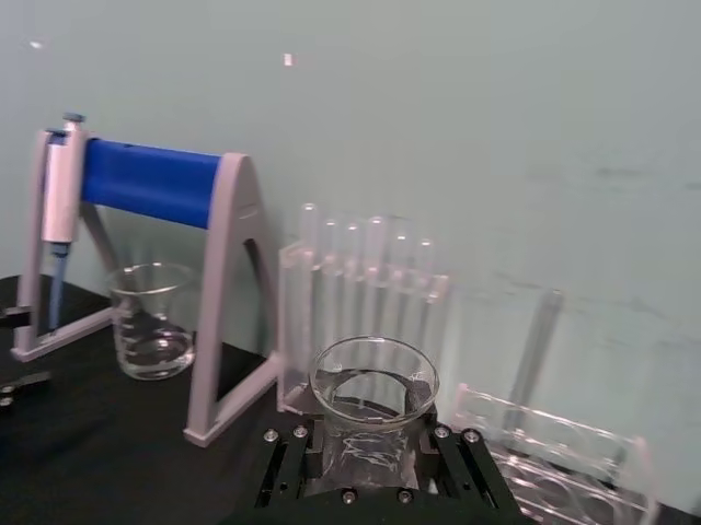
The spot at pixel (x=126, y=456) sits 39.7 cm from the camera.
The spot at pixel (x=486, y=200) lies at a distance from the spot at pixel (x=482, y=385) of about 18.8 cm.
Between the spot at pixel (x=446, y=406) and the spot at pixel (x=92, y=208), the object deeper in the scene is the spot at pixel (x=92, y=208).
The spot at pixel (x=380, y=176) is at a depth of 41.9 cm.
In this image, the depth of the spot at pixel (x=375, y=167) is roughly 41.8 cm.
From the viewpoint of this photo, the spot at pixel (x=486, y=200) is 37.8 cm away.
